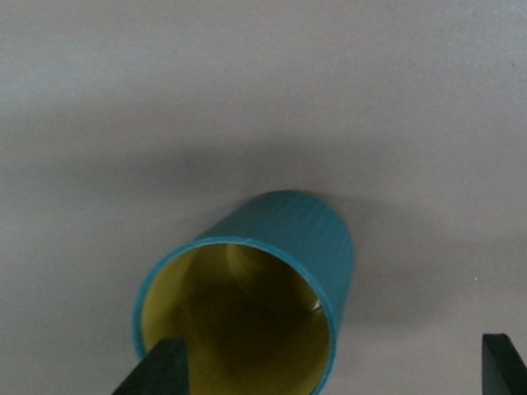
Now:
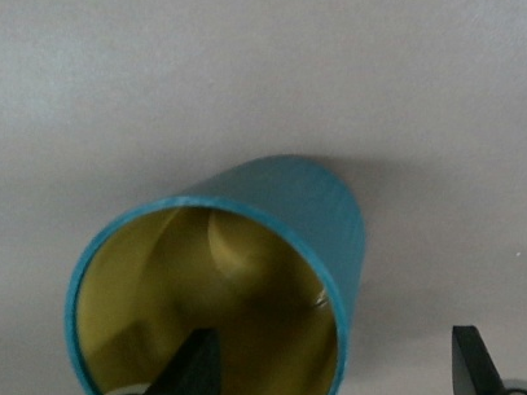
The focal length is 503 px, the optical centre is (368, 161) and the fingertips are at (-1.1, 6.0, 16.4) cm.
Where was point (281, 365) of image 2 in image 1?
[282, 356]
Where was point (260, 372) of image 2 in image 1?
[267, 364]
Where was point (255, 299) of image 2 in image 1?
[262, 306]
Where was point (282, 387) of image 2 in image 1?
[284, 371]
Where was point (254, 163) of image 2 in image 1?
[262, 198]
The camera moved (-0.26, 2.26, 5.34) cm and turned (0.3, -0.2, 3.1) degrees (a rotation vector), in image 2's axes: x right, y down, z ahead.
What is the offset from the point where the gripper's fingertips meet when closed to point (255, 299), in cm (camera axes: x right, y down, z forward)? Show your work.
Match in image 1: (262, 306)
Lens distortion: small
Without the rotation = (262, 306) rotated by (-0.3, 0.2, -3.1) degrees = (272, 314)
Parallax in x = 272 - 255 = 17 px
Pixels from centre = 272 - 368 = -96 px
Depth = (focal length * move right - pixels from centre * move ahead) / parallax = (503 * (-0.26) - (-96) * 5.34) / 17 = (-130.78 - (-512.64)) / 17 = 381.86 / 17 = 22.5 cm
Right of the camera = (x - centre x) * depth / focal length = (255 - 368) * 22.5 / 503 = -5.1 cm
Down from the camera = (y - centre y) * depth / focal length = (299 - 161) * 22.5 / 503 = 6.2 cm
From the fingertips = (right, down, depth) - fingertips = (-5.1, 6.2, 22.5) - (-1.1, 6.0, 16.4) = (-4.0, 0.2, 6.1) cm
Between the fingers? no
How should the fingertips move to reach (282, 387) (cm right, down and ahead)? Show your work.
Match in image 1: (284, 371)
Lens distortion: small
Without the rotation = (284, 371) rotated by (-0.3, 0.2, -3.1) degrees = (297, 378)
Parallax in x = 297 - 282 = 15 px
Pixels from centre = 297 - 368 = -71 px
Depth = (focal length * move right - pixels from centre * move ahead) / parallax = (503 * (-0.26) - (-71) * 5.34) / 15 = (-130.78 - (-379.14)) / 15 = 248.36 / 15 = 16.6 cm
Right of the camera = (x - centre x) * depth / focal length = (282 - 368) * 16.6 / 503 = -2.8 cm
Down from the camera = (y - centre y) * depth / focal length = (387 - 161) * 16.6 / 503 = 7.5 cm
From the fingertips = (right, down, depth) - fingertips = (-2.8, 7.5, 16.6) - (-1.1, 6.0, 16.4) = (-1.7, 1.5, 0.2) cm
Between the fingers? maybe
